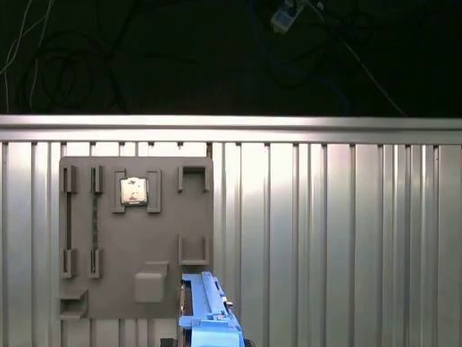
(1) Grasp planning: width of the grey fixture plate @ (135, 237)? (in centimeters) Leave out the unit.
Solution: 20.2
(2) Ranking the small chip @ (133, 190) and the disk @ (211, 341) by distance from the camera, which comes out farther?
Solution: small chip
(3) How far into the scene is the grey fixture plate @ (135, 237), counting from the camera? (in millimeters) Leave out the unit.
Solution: 474
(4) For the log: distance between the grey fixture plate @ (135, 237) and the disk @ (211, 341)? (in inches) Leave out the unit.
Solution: 14.2
